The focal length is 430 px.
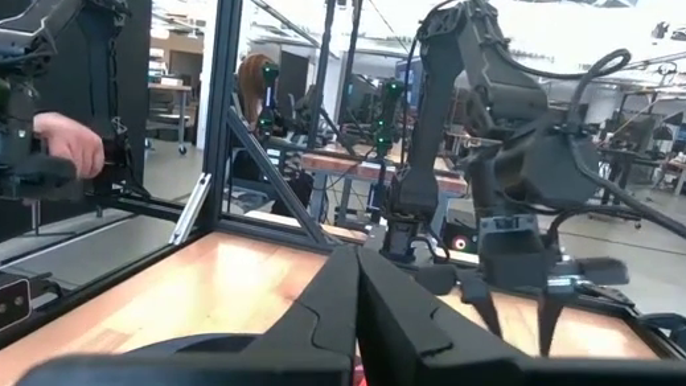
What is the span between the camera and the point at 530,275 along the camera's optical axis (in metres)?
0.388

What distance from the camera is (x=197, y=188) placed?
0.738m

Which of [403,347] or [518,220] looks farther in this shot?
[518,220]

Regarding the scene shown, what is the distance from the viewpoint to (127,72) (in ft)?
7.984

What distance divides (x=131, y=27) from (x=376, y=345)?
2785mm

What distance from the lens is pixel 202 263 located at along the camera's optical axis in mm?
626

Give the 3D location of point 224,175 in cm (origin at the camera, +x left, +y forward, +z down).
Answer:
(21.2, 74.6, -3.2)

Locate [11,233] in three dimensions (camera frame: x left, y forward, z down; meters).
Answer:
(1.573, 1.894, 0.191)

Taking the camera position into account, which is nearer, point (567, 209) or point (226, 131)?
point (567, 209)

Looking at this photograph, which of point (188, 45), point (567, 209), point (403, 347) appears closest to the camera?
point (403, 347)

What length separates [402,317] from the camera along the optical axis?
69 mm

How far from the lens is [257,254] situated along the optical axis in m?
0.696

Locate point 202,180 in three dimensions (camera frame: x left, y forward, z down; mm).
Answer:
(249, 743, -22)

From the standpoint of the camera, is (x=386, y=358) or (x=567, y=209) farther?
(x=567, y=209)

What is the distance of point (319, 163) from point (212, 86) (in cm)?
91.9

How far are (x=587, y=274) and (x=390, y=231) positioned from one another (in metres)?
0.367

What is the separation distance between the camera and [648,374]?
0.035 metres

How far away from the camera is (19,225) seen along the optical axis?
1939mm

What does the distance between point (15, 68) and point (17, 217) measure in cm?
196.4

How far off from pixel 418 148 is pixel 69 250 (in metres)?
1.990

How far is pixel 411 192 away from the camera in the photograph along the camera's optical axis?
705 mm

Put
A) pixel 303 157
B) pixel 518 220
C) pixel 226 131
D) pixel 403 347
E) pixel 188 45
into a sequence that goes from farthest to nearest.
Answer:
pixel 188 45 → pixel 303 157 → pixel 226 131 → pixel 518 220 → pixel 403 347

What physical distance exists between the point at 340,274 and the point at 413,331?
0.084ft
